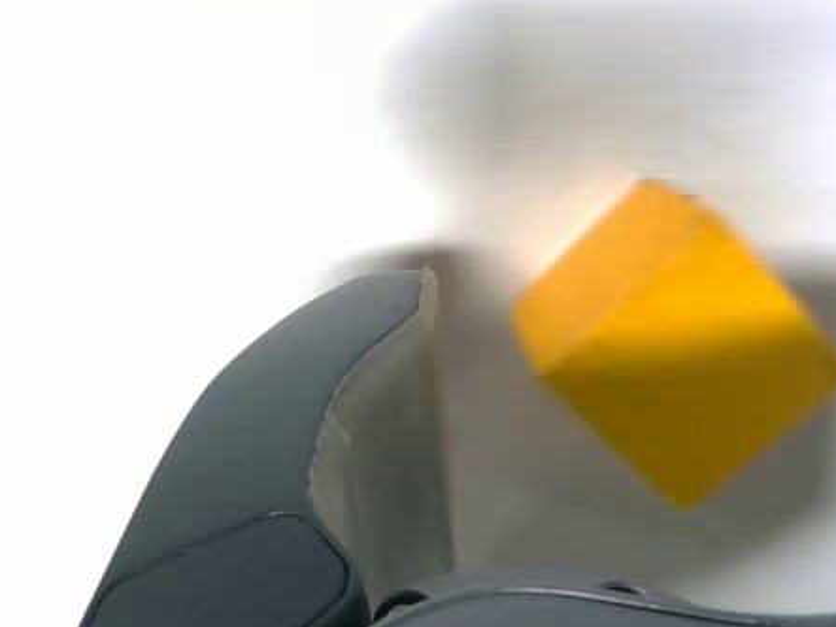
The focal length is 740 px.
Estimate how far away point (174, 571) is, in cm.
7.0
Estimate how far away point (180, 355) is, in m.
0.17
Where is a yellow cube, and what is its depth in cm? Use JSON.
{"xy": [667, 335], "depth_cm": 12.4}
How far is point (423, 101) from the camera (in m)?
0.15
